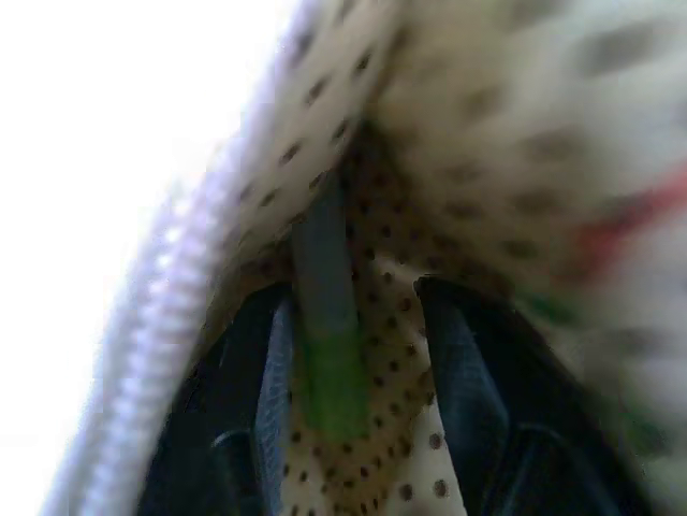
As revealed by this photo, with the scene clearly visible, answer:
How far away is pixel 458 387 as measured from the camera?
0.075m

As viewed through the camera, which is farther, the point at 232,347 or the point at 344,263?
the point at 344,263

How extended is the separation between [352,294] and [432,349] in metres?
0.026

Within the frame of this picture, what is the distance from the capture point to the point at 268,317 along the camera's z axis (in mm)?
77

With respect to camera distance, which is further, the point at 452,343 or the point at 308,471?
the point at 308,471

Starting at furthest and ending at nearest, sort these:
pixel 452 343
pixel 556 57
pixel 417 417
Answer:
pixel 417 417, pixel 452 343, pixel 556 57

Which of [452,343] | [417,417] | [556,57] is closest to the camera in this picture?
[556,57]

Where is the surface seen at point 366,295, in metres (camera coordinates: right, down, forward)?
(0.007, 0.010, 0.109)

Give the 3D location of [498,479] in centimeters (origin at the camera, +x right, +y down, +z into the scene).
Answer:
(2.3, 3.2, 6.0)

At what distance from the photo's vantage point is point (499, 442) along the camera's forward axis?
0.198 feet

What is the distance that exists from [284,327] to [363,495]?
57 mm

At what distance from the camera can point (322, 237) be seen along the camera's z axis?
103 millimetres

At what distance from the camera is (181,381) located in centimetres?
6.6

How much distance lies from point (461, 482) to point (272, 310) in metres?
0.045

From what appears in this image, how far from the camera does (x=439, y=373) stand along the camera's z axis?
84 mm

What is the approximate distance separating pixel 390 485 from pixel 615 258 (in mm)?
84

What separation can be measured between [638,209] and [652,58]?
0.058 feet

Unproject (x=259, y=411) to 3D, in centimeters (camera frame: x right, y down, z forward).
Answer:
(-1.1, 2.2, 6.2)

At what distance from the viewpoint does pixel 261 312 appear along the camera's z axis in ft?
0.259

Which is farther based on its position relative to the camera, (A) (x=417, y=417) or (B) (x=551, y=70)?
(A) (x=417, y=417)

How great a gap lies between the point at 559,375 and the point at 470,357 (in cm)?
1.3

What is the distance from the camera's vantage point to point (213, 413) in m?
0.060

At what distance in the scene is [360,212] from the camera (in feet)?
0.347
